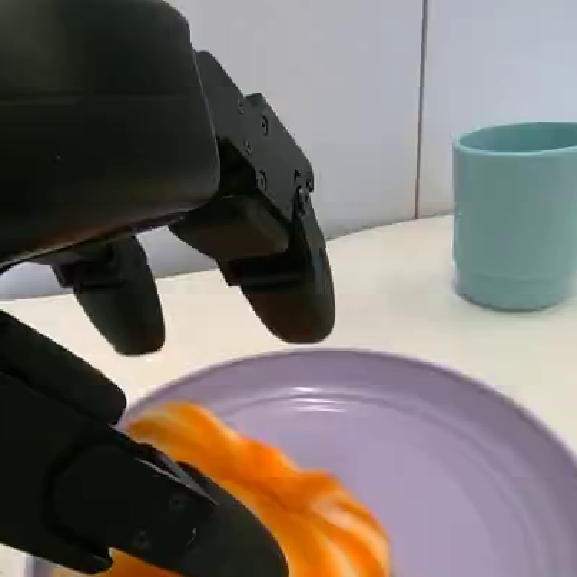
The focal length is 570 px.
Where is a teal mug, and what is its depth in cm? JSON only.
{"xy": [527, 178], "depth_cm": 29.4}
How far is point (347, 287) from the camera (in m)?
0.40
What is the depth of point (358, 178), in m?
0.47
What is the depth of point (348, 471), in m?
0.24
